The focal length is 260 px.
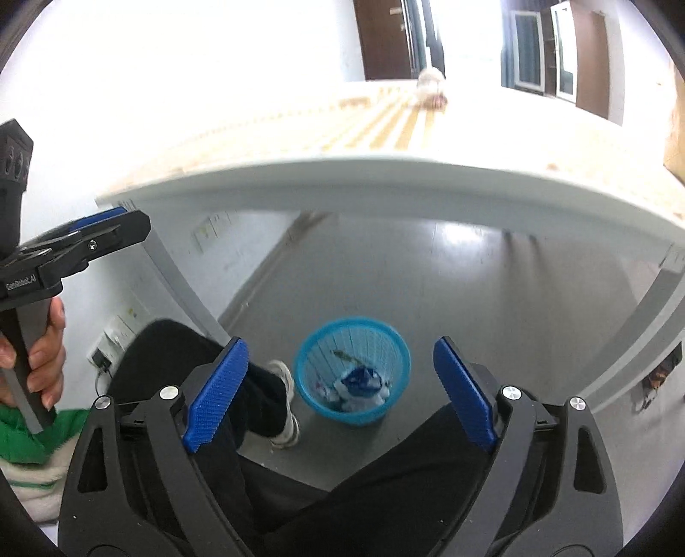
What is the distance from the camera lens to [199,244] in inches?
32.72

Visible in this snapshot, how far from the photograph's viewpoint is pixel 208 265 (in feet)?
2.90

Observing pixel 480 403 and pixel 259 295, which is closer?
pixel 480 403

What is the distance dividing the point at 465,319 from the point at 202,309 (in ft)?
2.90

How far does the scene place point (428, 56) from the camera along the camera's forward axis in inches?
91.02

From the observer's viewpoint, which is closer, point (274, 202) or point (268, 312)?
point (274, 202)

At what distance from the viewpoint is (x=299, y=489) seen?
0.919 feet

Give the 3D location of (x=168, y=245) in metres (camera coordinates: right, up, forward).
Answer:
(-0.549, 0.083, 0.704)

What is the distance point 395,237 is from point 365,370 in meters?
0.77

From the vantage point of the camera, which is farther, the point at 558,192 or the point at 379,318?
the point at 379,318

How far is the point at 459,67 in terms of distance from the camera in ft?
7.92

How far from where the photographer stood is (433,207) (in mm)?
189

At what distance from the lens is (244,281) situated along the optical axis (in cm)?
109.5

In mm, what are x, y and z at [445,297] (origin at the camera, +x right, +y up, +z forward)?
(409, -104, 967)

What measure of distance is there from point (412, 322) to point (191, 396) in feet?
2.99

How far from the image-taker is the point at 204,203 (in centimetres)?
26.9

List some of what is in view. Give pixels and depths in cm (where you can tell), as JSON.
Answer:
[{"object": "crumpled pale wad", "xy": [433, 88], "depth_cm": 29.9}, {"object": "blue mesh waste basket", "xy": [308, 386]}, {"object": "table", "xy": [385, 180], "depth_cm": 18.7}]

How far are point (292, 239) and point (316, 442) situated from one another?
100.1 cm
